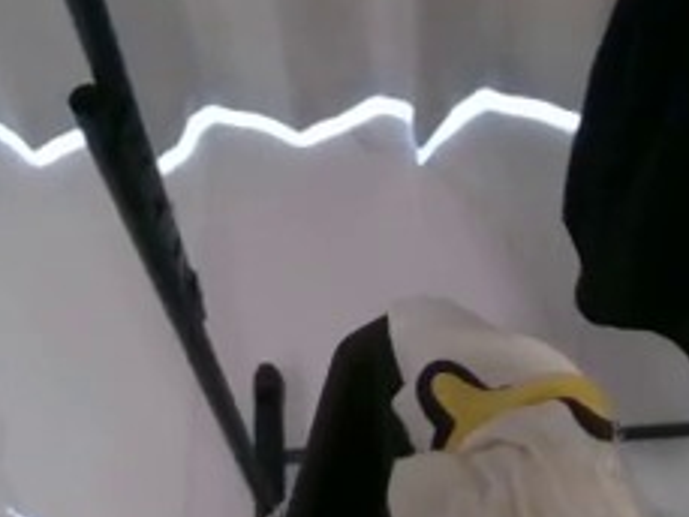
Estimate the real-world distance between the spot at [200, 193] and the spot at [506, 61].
My estimate is 50 centimetres.
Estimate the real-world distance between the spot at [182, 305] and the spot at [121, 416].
My estimate is 59 centimetres.
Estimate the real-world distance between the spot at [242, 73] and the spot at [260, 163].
My estimate is 14 centimetres.
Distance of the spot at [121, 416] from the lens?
Around 129 centimetres.
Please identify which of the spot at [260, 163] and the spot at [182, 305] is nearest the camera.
Pretty sure it's the spot at [182, 305].
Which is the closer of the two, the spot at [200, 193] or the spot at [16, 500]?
That would be the spot at [16, 500].
